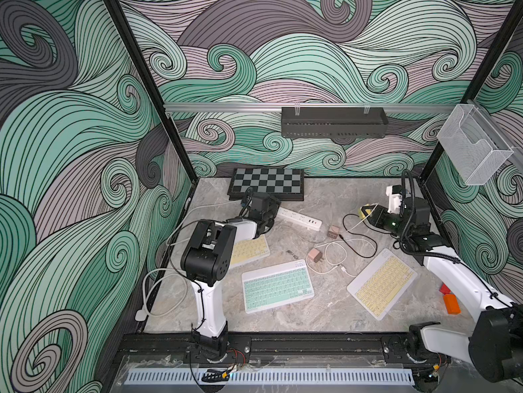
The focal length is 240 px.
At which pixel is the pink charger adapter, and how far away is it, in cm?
(315, 255), 94.3 cm
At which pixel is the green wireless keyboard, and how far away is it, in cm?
(272, 286), 88.0 cm
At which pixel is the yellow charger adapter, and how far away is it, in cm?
(361, 216), 82.5 cm
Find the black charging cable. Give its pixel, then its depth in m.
(349, 214), 1.086 m
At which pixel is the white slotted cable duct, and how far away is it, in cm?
(159, 376), 71.2 cm
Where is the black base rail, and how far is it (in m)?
(260, 347), 0.765 m
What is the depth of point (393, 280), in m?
0.89
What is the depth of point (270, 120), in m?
1.04
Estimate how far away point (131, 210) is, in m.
0.82
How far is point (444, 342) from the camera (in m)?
0.56
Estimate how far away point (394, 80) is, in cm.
91.0
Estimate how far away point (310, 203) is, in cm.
114.2
